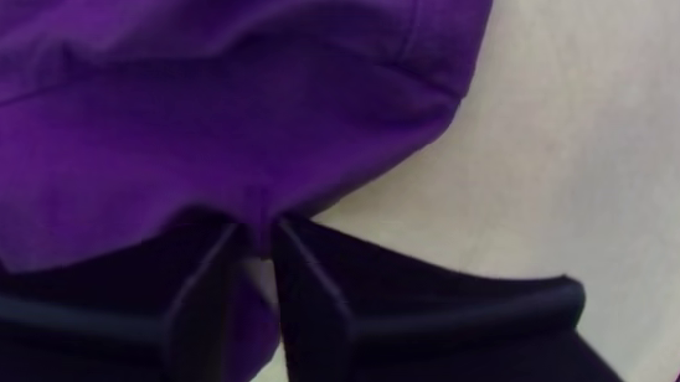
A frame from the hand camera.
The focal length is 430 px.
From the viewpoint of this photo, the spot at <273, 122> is 10.9 cm away.
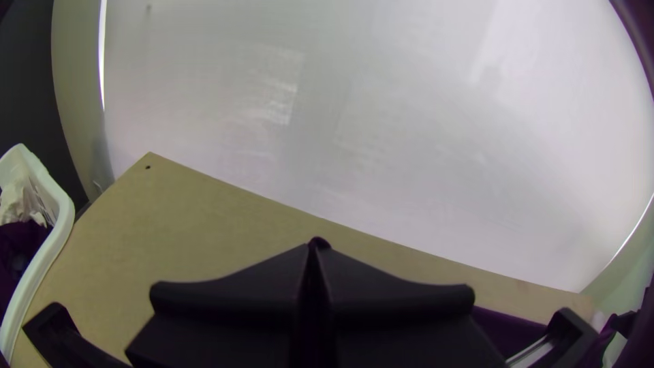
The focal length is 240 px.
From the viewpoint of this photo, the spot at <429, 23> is 20.0 cm away.
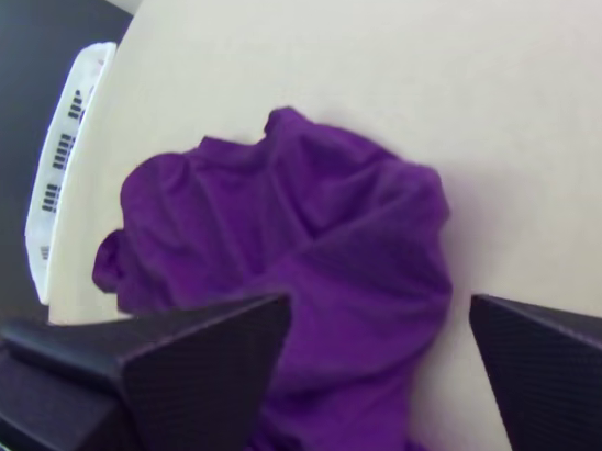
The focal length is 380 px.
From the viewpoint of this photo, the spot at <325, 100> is 28.0 cm away.
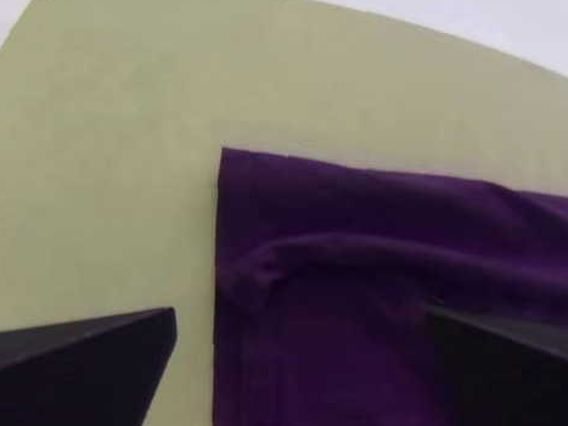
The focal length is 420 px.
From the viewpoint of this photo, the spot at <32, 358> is 5.2 cm away.
